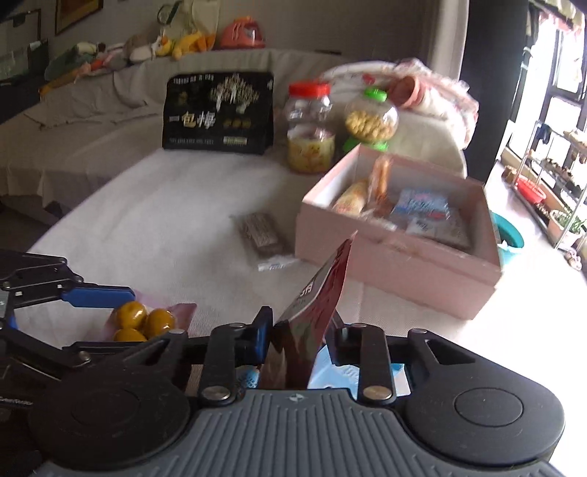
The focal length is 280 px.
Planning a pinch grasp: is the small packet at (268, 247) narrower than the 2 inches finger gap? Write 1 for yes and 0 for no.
1
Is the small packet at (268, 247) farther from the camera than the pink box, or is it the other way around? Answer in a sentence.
The small packet, it's more distant.
